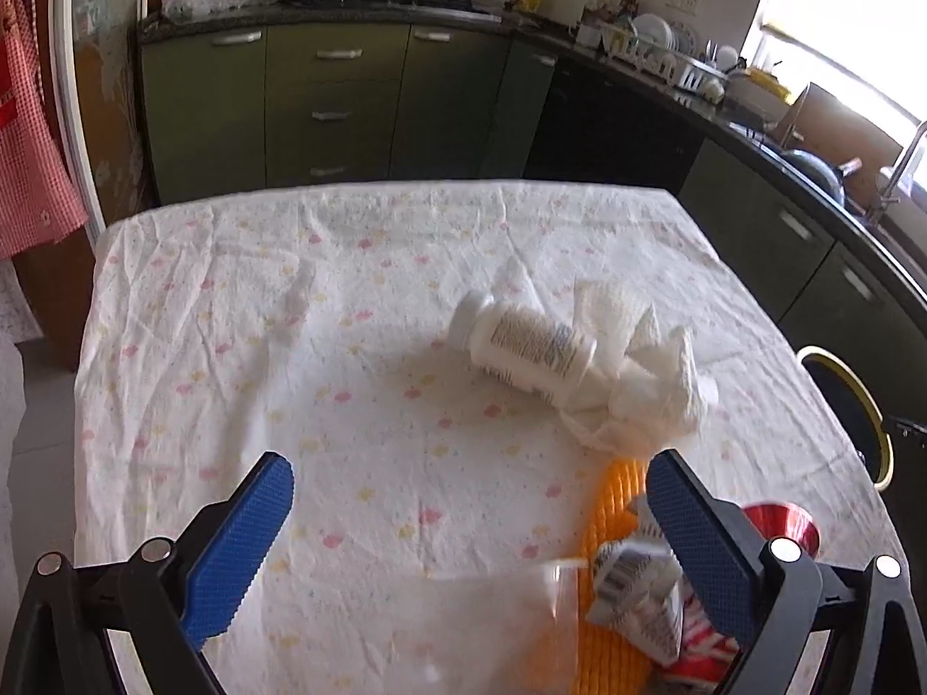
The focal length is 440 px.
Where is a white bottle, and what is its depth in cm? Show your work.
Pixel: (533, 352)
Opposite edges: (455, 312), (583, 377)
Span in pixels = √((583 - 455)² + (377 - 312)²) = 144 px
Actual span ≈ 8.4 cm
Distance = focal length · actual span / span in pixels = 440 · 8.4 / 144 = 25.7 cm
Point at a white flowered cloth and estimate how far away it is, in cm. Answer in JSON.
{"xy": [273, 320], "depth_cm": 27.1}
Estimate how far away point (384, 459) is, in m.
0.224
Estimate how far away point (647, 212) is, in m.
0.465
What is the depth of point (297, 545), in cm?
18.2
